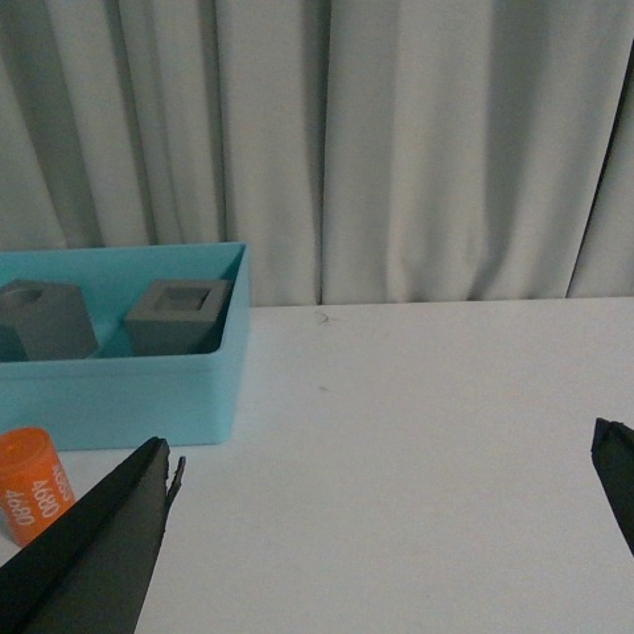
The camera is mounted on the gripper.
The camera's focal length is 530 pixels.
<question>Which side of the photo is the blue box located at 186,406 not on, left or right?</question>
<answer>Right</answer>
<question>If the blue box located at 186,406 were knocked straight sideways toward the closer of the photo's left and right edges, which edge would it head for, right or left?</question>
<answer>Left</answer>
